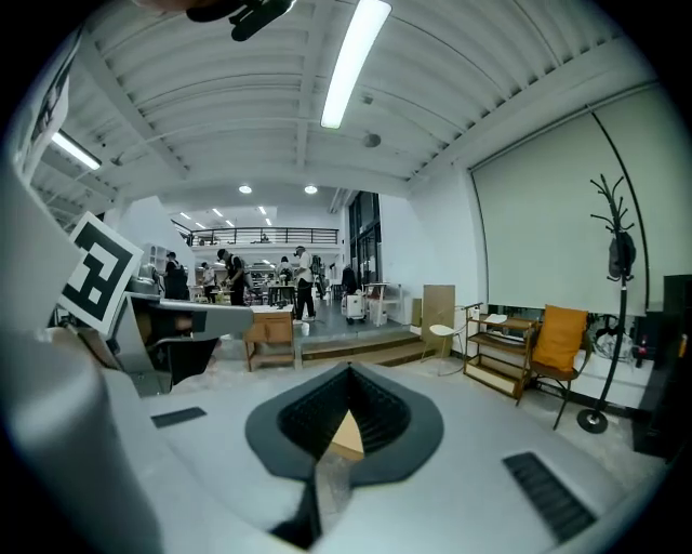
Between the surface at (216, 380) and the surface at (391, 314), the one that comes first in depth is the surface at (216, 380).
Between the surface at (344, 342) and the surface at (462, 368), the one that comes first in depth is the surface at (462, 368).
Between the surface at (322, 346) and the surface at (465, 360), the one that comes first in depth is the surface at (465, 360).
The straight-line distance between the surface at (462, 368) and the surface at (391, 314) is 1.73 meters.
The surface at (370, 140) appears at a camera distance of 1.39 meters.
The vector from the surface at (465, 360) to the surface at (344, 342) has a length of 1.59 meters.
